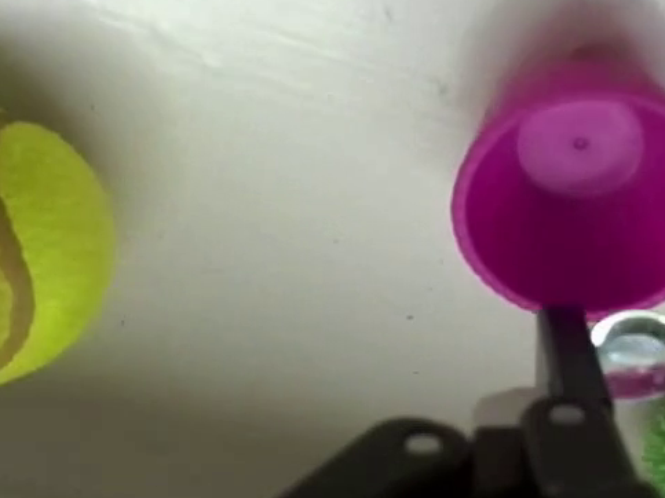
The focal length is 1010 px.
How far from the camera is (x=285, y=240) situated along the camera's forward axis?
269mm

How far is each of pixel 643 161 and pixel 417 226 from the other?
6.0cm

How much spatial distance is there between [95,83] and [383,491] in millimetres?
165

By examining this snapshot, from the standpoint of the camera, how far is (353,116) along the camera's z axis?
0.244m

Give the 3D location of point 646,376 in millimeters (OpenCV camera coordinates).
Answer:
(53, 22, 167)

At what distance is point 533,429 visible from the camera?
0.405 ft

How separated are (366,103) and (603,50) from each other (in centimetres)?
5.7

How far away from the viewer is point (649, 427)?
280 mm

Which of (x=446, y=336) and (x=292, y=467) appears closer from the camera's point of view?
(x=446, y=336)

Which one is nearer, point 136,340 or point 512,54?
point 512,54

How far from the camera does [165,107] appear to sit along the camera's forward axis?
0.822ft

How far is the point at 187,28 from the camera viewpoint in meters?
0.237

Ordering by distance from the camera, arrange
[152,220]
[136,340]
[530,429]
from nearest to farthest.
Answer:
[530,429] < [152,220] < [136,340]

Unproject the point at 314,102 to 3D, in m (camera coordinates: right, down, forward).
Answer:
(-0.004, -0.035, 0.244)

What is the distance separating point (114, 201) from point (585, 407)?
170mm

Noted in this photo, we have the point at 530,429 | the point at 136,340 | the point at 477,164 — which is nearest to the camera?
the point at 530,429

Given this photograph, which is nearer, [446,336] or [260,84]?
[260,84]

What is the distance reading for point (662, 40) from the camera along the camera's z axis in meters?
0.221

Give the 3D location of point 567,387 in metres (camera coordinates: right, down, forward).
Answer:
(0.032, 0.019, 0.136)

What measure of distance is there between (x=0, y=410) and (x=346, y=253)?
0.408 feet

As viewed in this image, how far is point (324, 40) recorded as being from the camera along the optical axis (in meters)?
0.234

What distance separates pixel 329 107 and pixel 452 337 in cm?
7.7

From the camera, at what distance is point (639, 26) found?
22.0 centimetres
